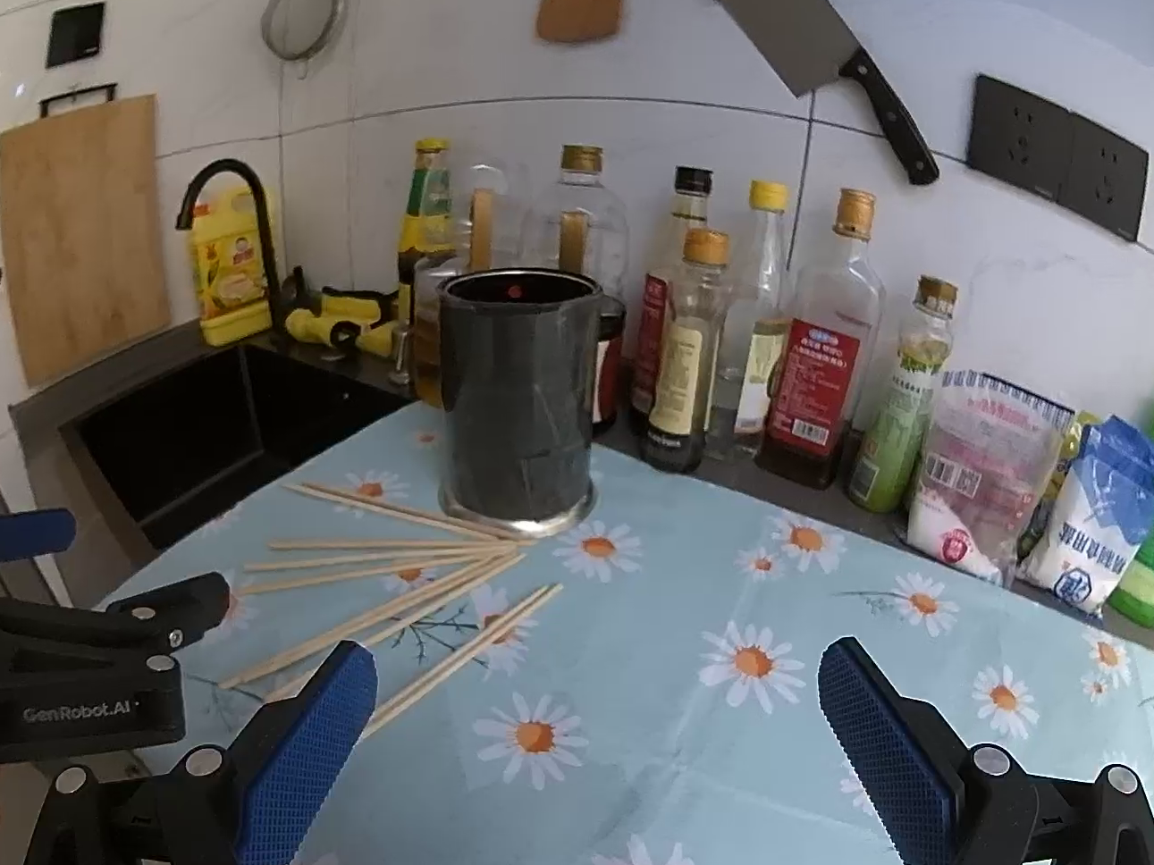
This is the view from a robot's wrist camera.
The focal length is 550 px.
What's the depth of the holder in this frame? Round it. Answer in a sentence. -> It's 13 inches away.
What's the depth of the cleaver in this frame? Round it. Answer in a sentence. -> It's 13 inches away.
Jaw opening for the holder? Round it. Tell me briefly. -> Just about 4 inches.
